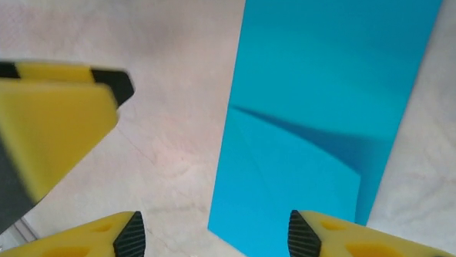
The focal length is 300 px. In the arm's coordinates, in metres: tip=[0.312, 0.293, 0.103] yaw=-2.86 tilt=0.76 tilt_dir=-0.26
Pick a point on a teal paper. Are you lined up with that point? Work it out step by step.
Teal paper: pixel (342, 7)
Where the gripper would land if lowered vertically: (324, 162)
Offset right in the picture ≈ 0.009 m
Offset up in the picture ≈ 0.081 m
Picture right, in the arm's axes = (cos(yaw), sin(yaw)) = (cos(-2.86), sin(-2.86)) = (-0.961, -0.278)
Picture up, in the arm's axes = (-sin(yaw), cos(yaw)) = (0.278, -0.961)
Move = offset right × picture right + offset up × picture up = 0.009 × (-0.961, -0.278) + 0.081 × (0.278, -0.961) = (0.014, -0.080) m
New position = tip + move = (0.312, 0.293) + (0.014, -0.080) = (0.326, 0.213) m
Distance to move = √(0.014² + (-0.080)²) = 0.081 m
Lined up (within 0.02 m)? 0.081 ≥ 0.02, so no
